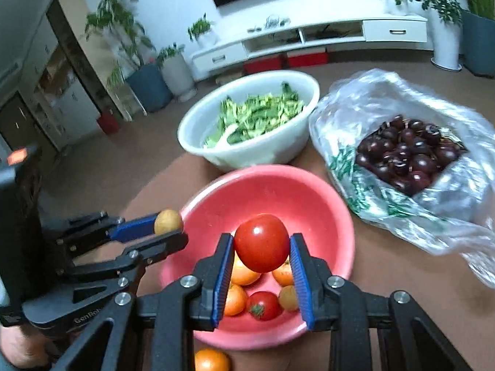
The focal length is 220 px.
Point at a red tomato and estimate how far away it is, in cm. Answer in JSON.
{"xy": [260, 240], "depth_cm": 10.8}
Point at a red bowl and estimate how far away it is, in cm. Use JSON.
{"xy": [309, 207], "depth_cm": 23.1}
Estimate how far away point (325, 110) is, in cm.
26.1
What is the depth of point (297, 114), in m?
0.327
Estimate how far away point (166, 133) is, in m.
1.765
